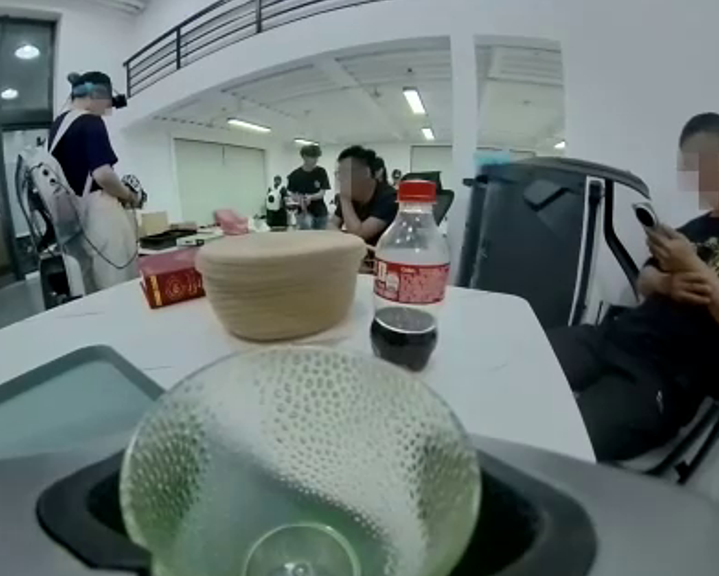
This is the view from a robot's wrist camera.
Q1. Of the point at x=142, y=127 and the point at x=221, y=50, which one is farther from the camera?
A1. The point at x=142, y=127 lies farther out.

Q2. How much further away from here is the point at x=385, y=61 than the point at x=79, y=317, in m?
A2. Approximately 2.62 m.

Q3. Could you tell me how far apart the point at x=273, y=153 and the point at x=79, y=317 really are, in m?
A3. Close to 7.46 m.

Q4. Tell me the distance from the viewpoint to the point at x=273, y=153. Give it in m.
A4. About 6.60 m.

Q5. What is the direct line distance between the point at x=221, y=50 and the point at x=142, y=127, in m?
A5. Straight line: 2.83 m.

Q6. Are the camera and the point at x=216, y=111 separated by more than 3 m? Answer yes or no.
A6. yes

